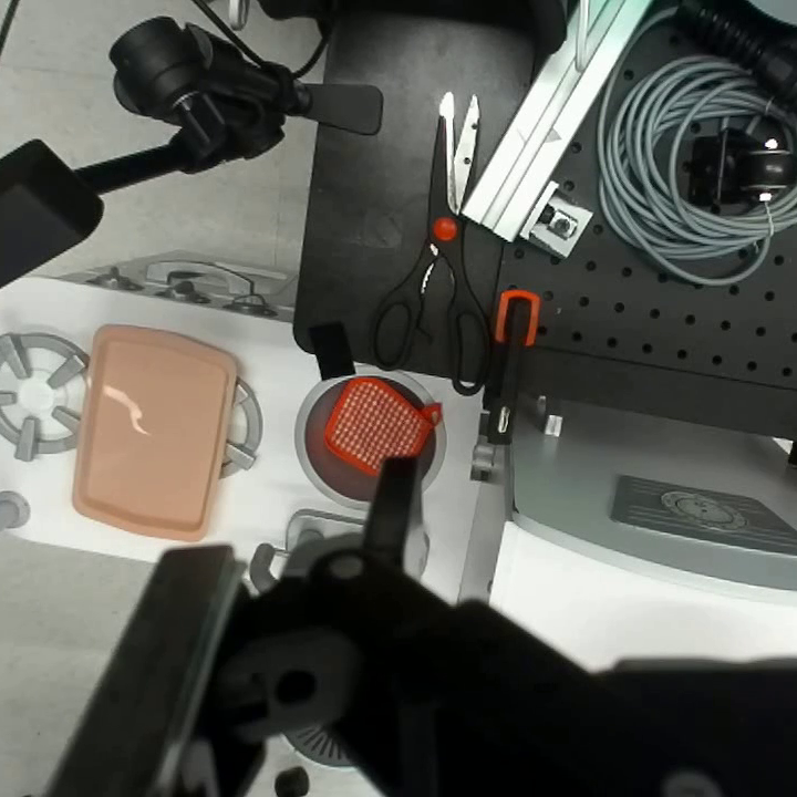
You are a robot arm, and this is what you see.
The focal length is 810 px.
Give your best guess for how wide the pink tray is. 153 millimetres
From end to end, how long is the pink tray? 228 millimetres
